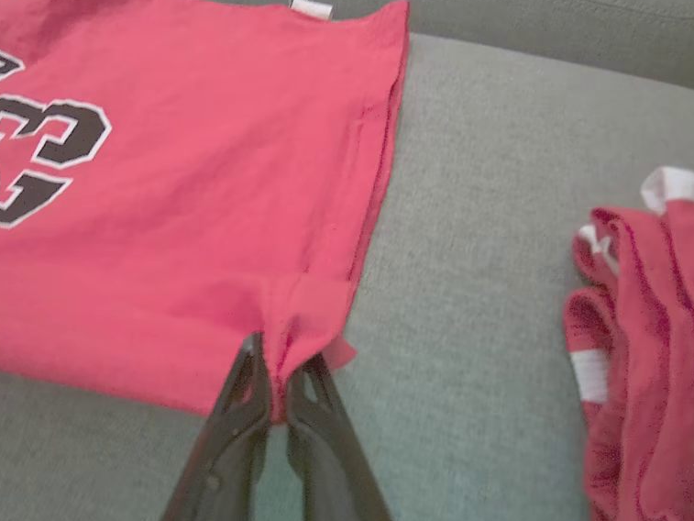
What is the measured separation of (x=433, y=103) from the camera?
26.7 cm

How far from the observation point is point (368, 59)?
0.28 m

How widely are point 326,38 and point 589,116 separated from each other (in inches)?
6.21

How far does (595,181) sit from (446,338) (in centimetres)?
12.1

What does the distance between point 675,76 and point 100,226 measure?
47.7cm

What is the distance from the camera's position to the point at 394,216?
8.47 inches

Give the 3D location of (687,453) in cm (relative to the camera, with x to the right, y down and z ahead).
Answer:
(9.5, 5.4, 13.4)

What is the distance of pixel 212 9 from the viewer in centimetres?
30.3

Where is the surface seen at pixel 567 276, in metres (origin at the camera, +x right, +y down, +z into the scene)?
(0.093, 0.008, 0.210)

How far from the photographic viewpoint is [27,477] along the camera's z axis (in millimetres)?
141

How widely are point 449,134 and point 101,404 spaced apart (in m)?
0.21

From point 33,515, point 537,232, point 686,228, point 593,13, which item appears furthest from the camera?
point 593,13

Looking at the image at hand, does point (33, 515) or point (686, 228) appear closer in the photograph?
point (33, 515)

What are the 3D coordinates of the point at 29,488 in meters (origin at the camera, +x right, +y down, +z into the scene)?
(-0.114, 0.082, 0.139)

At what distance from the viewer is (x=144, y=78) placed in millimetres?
249

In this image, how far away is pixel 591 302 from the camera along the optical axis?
0.18 meters

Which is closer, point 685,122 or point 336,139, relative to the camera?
point 336,139

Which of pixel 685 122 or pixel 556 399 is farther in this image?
pixel 685 122

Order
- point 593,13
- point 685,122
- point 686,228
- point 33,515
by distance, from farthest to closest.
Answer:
point 593,13
point 685,122
point 686,228
point 33,515

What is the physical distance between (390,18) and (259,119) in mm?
117

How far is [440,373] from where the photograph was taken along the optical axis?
0.585ft

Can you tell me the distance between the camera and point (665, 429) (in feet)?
0.45

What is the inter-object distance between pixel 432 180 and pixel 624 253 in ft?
0.30
